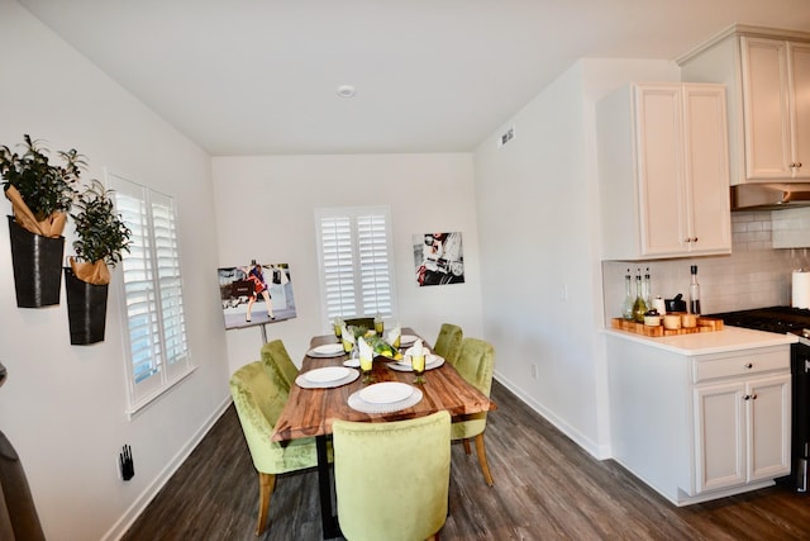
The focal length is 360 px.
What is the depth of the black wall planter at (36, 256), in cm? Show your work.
Edge pixels: (13, 216), (21, 308)
Actual size ≈ 40.4 cm
Size in the image = √((21 − 13)² + (308 − 216)²) = 92 px
Distance from the camera = focal length × actual size / size in the image = 360 × 40.4 / 92 = 158.1 cm
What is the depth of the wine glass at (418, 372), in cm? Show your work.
Edge pixels: (418, 354), (418, 385)
Actual size ≈ 17.4 cm
Size in the image = 385 − 354 = 31 px
Distance from the camera = focal length × actual size / size in the image = 360 × 17.4 / 31 = 202.1 cm
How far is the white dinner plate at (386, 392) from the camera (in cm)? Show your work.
Edge pixels: (358, 393), (413, 393)
Actual size ≈ 28.8 cm
Size in the image = 413 − 358 = 55 px
Distance from the camera = focal length × actual size / size in the image = 360 × 28.8 / 55 = 188.5 cm
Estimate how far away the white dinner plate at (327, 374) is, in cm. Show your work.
Edge pixels: (303, 376), (352, 370)
Actual size ≈ 31.3 cm
Size in the image = √((352 − 303)² + (376 − 370)²) = 49 px
Distance from the camera = focal length × actual size / size in the image = 360 × 31.3 / 49 = 230.0 cm
